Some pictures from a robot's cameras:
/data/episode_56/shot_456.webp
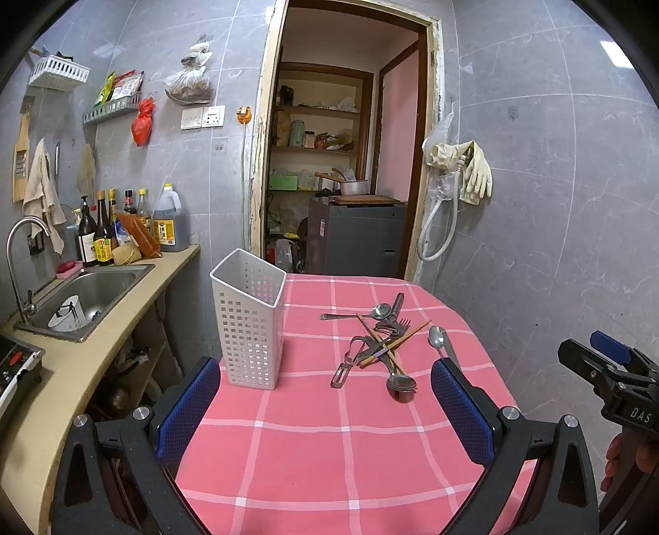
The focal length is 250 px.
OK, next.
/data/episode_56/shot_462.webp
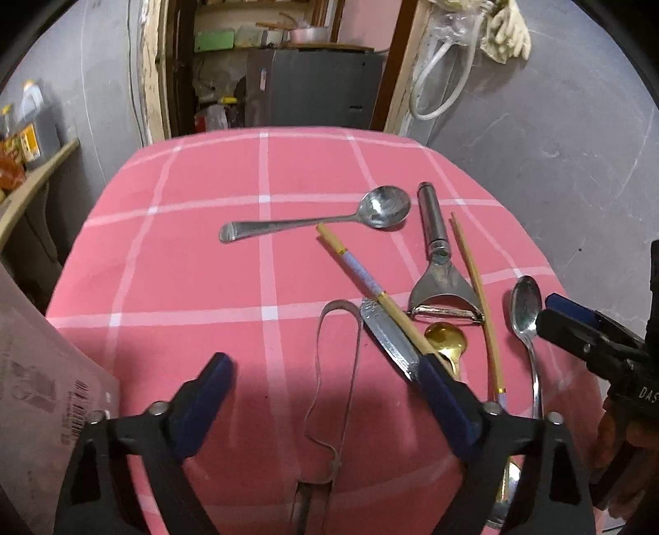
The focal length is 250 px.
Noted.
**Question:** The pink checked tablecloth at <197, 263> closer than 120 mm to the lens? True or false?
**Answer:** false

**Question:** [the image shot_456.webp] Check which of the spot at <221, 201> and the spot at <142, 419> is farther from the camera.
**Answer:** Ranking the spot at <221, 201> and the spot at <142, 419> by depth, the farther comes out as the spot at <221, 201>.

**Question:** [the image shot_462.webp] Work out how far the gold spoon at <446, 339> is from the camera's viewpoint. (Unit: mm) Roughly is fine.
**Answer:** The distance from the camera to the gold spoon at <446, 339> is 142 mm.

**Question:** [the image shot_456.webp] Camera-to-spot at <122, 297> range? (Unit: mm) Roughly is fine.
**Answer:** The estimated depth of the spot at <122, 297> from the camera is 480 mm.

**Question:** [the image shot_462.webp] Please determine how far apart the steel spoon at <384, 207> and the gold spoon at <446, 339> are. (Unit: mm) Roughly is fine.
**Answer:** The Euclidean distance from the steel spoon at <384, 207> to the gold spoon at <446, 339> measures 115 mm.

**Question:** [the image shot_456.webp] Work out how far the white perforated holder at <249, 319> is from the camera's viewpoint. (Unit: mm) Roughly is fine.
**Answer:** Relative to the camera, the white perforated holder at <249, 319> sits at a depth of 282 mm.

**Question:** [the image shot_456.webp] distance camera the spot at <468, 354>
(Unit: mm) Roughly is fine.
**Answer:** From where the picture was taken, the spot at <468, 354> is about 411 mm away.

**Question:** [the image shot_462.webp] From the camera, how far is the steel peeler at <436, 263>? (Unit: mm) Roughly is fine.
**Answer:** The steel peeler at <436, 263> lies at roughly 171 mm from the camera.

